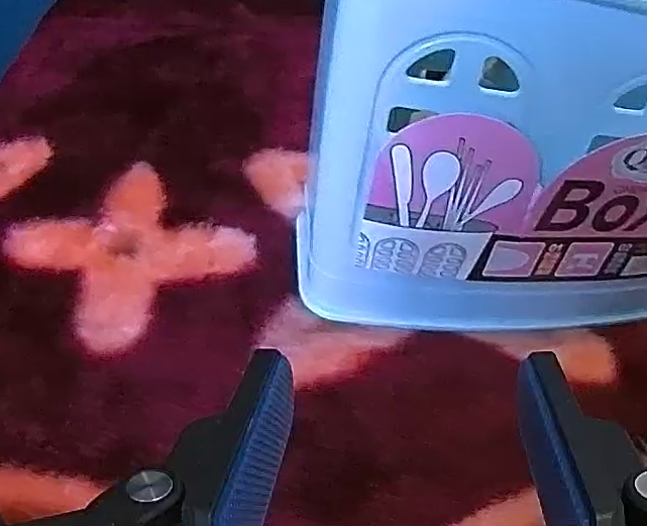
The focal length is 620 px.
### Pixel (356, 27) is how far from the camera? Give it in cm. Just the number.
15.0

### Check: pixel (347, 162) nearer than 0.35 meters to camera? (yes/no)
Yes.

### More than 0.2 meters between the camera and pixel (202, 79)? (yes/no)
Yes.

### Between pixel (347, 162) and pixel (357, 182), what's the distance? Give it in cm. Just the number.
0.8

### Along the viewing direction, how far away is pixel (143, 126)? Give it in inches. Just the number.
11.6

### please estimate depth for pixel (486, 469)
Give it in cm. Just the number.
18.6

